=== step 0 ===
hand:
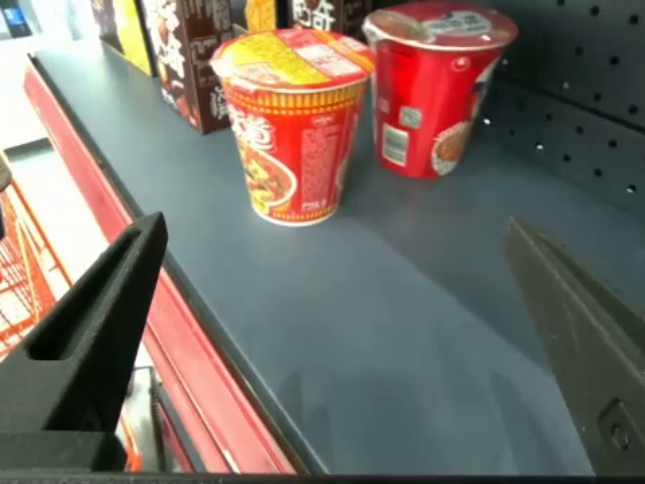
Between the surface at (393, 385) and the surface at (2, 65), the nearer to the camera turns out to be the surface at (393, 385).
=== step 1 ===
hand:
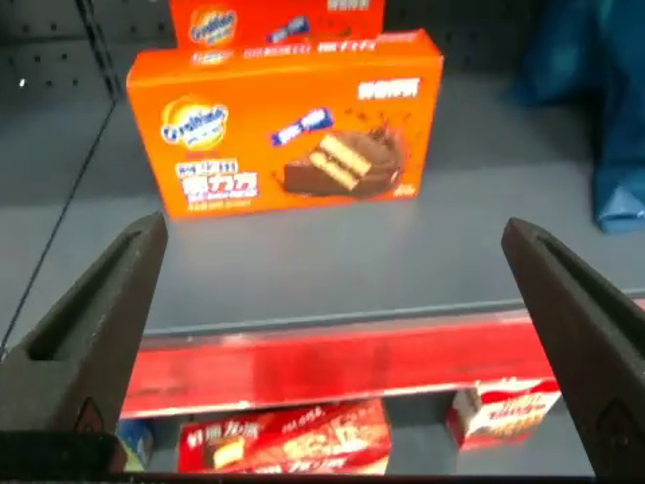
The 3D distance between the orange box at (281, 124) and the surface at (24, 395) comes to 8.4 inches.
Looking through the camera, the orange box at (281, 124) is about 10.2 inches away.
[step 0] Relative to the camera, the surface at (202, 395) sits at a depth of 9.9 inches.
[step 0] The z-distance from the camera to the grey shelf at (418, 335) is 10.0 inches.
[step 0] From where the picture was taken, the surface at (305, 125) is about 10.1 inches away.
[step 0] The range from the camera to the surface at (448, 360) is 9.6 inches.
